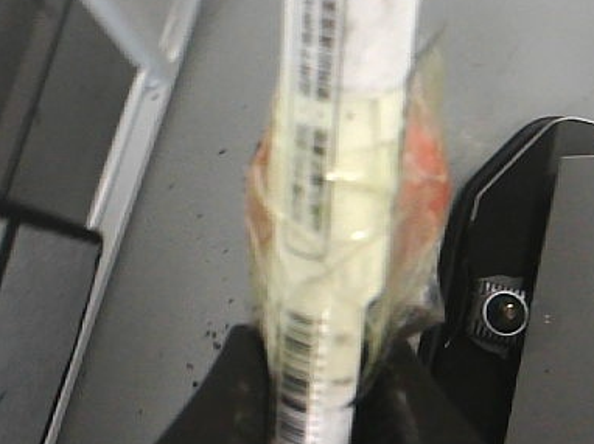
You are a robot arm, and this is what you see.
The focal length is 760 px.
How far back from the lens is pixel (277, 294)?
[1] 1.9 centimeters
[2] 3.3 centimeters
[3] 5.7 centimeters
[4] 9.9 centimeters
[4] 9.9 centimeters
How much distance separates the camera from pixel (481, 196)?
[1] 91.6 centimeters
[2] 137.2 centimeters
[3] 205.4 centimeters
[1] 91.6 centimeters
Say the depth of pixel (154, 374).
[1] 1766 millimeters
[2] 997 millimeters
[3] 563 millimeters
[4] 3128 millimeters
[2] 997 millimeters
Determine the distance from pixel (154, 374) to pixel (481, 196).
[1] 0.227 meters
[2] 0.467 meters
[2] 0.467 meters
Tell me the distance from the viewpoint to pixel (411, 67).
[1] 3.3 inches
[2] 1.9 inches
[1] 3.3 inches
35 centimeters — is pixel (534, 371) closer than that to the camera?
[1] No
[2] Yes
[1] No
